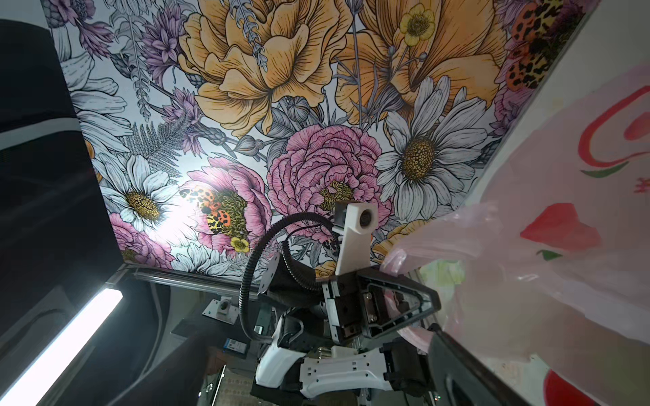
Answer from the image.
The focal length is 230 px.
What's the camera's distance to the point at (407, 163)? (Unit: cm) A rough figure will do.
About 58 centimeters
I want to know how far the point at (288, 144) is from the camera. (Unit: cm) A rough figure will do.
About 56 centimeters
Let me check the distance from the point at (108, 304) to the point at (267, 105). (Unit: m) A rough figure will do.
About 0.72 meters
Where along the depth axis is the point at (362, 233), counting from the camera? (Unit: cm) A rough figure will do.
About 27 centimeters
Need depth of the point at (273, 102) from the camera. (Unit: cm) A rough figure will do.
About 51 centimeters
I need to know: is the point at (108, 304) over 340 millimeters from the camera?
Yes
